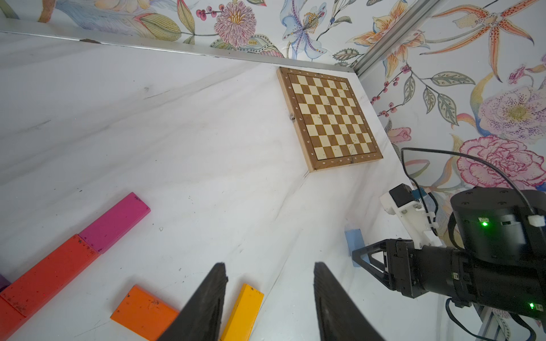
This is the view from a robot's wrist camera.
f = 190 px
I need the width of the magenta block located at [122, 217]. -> ~3.0 cm
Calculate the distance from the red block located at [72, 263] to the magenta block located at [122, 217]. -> ~5.3 cm
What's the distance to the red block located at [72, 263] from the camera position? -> ~18.6 cm
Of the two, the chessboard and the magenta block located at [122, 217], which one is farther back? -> the chessboard
